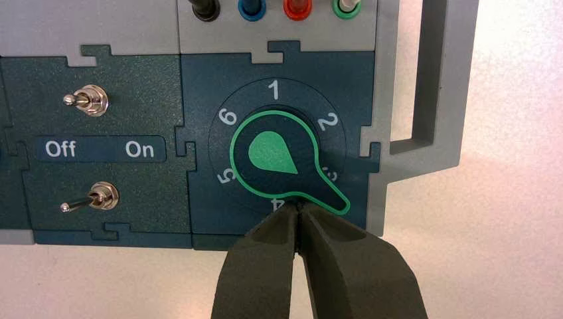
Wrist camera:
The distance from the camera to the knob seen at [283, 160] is 13.0 cm.
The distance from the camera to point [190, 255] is 26.2 cm.
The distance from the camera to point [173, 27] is 14.2 cm.
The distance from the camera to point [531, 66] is 21.5 cm.
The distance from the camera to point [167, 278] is 26.8 cm.
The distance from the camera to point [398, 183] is 23.7 cm.
